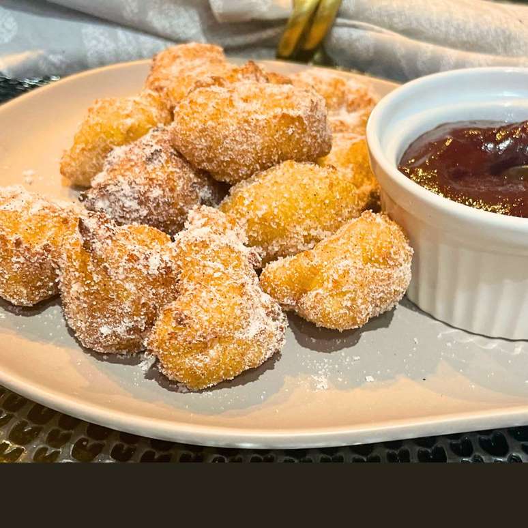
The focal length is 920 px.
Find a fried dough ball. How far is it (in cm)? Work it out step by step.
Position in the image: (215, 308)
Edge pixels: (213, 384), (218, 211)
Apparent size = sqrt((218 - 213)**2 + (384 - 211)**2) = 173 px
Physical size ~ 4.8 cm
Distance from the camera = focal length * physical size / apparent size = 920 * 4.8 / 173 = 25.5 cm
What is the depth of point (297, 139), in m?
0.291
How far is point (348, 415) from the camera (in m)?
0.253
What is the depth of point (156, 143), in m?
0.300
